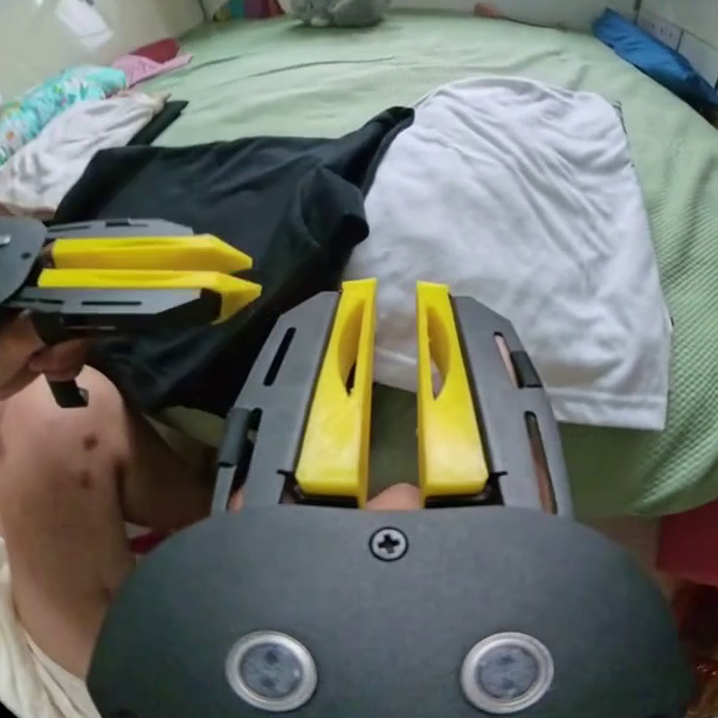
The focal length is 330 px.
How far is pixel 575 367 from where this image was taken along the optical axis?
0.696ft

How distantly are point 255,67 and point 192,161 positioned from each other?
0.524 meters

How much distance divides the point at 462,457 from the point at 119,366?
0.398 metres

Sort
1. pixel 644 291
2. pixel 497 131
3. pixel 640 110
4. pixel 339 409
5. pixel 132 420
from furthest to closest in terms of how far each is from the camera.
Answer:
1. pixel 640 110
2. pixel 132 420
3. pixel 497 131
4. pixel 644 291
5. pixel 339 409

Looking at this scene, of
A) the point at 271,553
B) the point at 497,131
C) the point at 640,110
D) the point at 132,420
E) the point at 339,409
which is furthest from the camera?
the point at 640,110

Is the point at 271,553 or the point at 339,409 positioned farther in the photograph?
the point at 339,409

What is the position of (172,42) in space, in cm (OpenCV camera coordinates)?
(-90.6, -131.1, 87.7)

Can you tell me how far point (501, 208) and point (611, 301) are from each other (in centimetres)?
12.3

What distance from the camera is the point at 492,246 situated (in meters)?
0.231

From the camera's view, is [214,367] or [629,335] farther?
[214,367]

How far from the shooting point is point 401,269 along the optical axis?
0.244 meters

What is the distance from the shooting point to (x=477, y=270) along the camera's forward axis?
0.230 meters

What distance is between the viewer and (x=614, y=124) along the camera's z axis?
23.3cm

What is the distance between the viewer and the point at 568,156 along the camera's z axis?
0.243 m

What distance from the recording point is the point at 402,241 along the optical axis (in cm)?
24.7

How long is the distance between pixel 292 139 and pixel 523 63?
66.3cm

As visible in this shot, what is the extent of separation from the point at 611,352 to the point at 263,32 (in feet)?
5.468

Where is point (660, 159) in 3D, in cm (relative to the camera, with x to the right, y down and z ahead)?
(49.4, -30.7, 31.9)

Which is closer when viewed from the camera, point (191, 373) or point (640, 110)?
point (191, 373)

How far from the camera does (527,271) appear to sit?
22.4cm

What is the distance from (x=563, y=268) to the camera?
0.734 feet

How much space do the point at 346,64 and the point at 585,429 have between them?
88.6 cm

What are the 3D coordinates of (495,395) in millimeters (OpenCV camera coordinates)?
(33, 10, 75)
